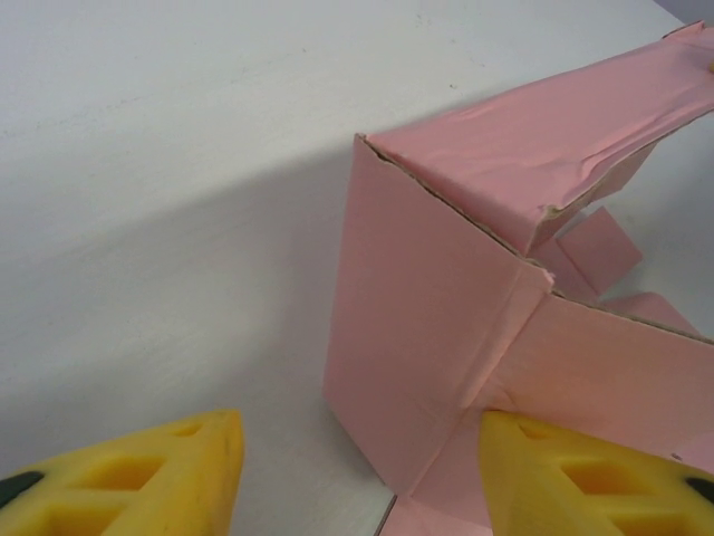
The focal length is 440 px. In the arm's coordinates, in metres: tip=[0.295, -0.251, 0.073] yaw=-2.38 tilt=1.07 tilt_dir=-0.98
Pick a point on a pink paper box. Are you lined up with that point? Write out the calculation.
Pink paper box: at (454, 326)
Spot straight below the gripper: (308, 471)
Gap right in the picture ≈ 0.010 m
Gap up in the picture ≈ 0.013 m
Picture right, in the arm's axes = (cos(yaw), sin(yaw)) = (cos(-2.38), sin(-2.38)) = (-0.724, -0.690)
Picture up, in the arm's axes = (-sin(yaw), cos(yaw)) = (0.690, -0.724)
Move = gap right × picture right + gap up × picture up = 0.010 × (-0.724, -0.690) + 0.013 × (0.690, -0.724) = (0.002, -0.016) m
Goal = tip + move = (0.295, -0.251) + (0.002, -0.016) = (0.297, -0.267) m
Length of the move = √(0.002² + (-0.016)²) = 0.016 m
Lined up (within 0.02 m)? 0.016 < 0.02, so yes
